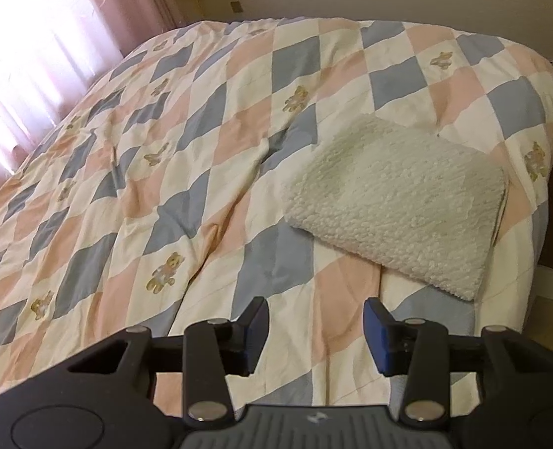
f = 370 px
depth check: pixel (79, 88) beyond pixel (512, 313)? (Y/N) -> Y
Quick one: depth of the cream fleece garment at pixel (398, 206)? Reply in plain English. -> The z-distance from the camera to the cream fleece garment at pixel (398, 206) is 45.7 cm.
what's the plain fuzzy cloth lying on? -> a patterned bedspread
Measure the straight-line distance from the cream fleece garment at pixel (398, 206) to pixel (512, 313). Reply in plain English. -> Between the cream fleece garment at pixel (398, 206) and pixel (512, 313), the distance is 20.4 cm.
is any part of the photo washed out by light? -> yes, the top left corner looks bright and washed out.
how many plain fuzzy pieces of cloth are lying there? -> one
